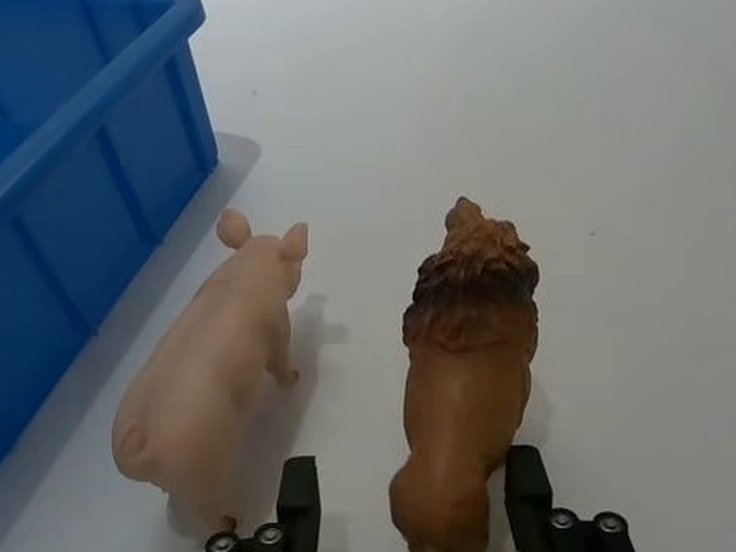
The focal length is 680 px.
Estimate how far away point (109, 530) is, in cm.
19.3
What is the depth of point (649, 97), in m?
0.321
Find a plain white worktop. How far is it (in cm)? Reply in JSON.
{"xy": [705, 148], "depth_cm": 29.2}
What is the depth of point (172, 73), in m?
0.254
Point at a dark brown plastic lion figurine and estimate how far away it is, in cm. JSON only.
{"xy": [468, 389], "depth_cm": 15.5}
